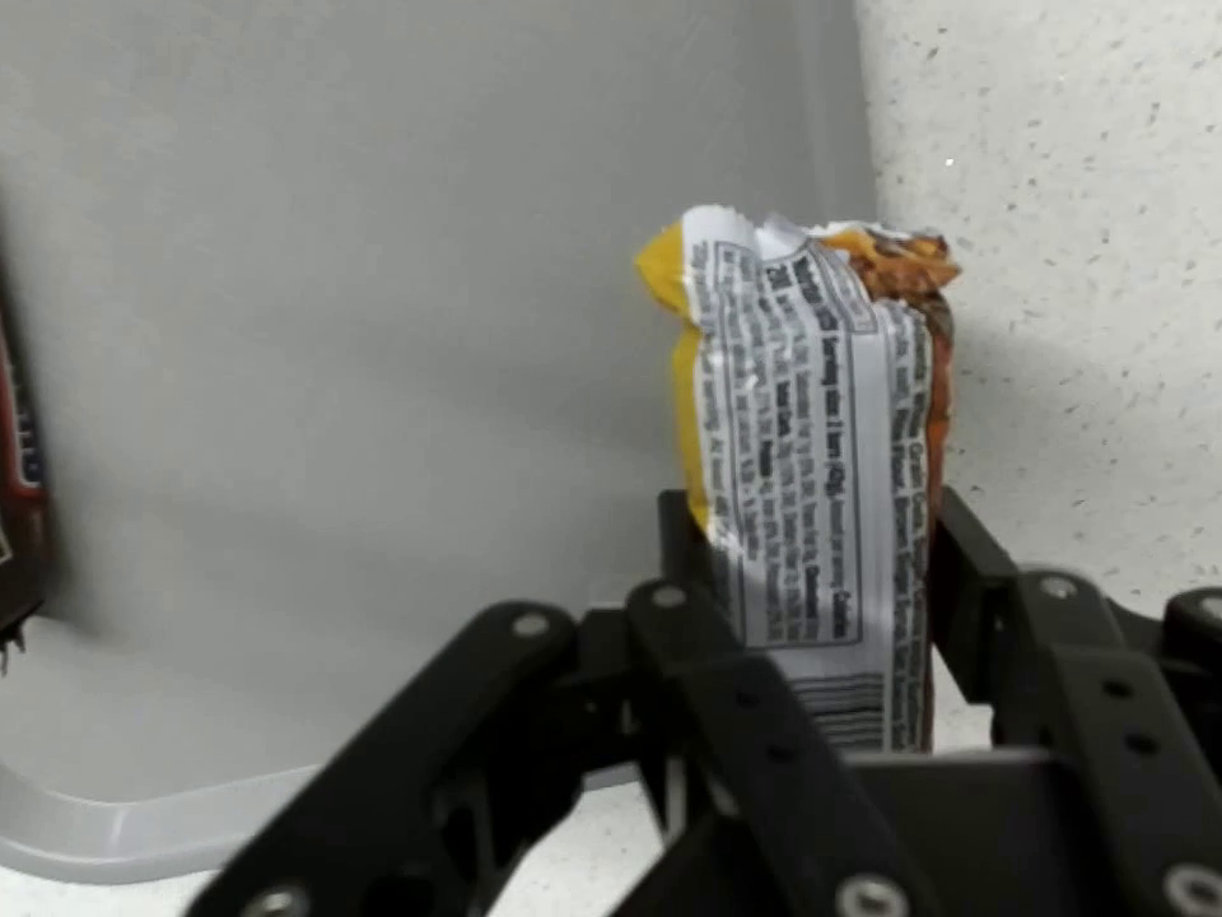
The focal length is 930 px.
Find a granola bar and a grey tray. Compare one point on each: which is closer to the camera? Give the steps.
Granola bar: pixel (803, 382), depth: about 13.5 cm
Grey tray: pixel (353, 333), depth: about 23.1 cm
Comparison: 13.5 < 23.1
Closer to the camera: granola bar
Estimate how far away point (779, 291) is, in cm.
13.8
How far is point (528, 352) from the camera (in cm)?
23.6
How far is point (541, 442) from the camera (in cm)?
24.7
